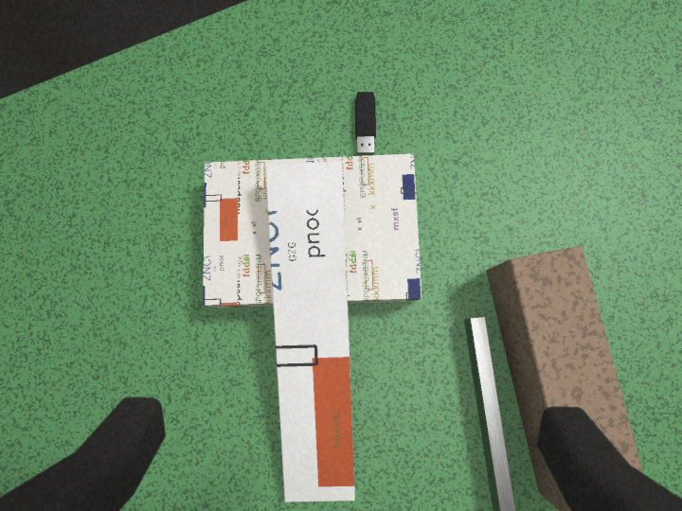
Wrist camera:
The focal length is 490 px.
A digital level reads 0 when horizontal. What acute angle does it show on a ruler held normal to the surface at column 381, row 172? about 90°
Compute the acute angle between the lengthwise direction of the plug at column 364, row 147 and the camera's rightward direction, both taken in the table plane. about 90°
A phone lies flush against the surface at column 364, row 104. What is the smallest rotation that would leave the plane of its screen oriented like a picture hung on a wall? about 90°
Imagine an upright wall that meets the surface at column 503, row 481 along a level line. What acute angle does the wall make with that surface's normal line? about 0°
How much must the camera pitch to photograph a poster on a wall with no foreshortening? about 81°
